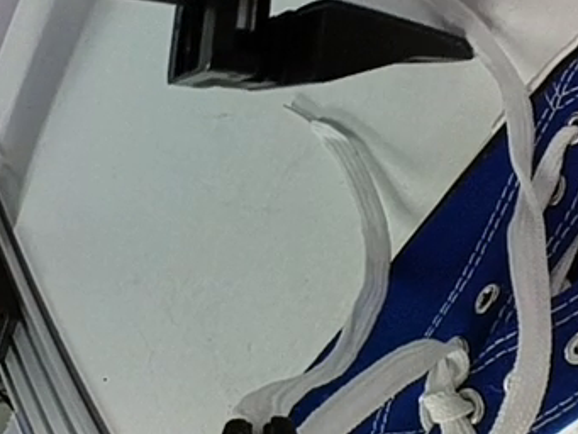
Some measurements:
**Depth of the spot at pixel (17, 217) minus depth of the spot at pixel (268, 161), in cm? Just the number.**
19.3

**Estimate the distance that separates the spot at pixel (485, 182) and the spot at pixel (268, 161). Use cm. Just the number.**
12.3

**how far away is the spot at pixel (487, 426) from the camera in this shot
Use cm. Just the number.**
13.0

**how far apart the spot at pixel (487, 426) and the spot at pixel (17, 217)
Use cm. Just the number.**
43.6

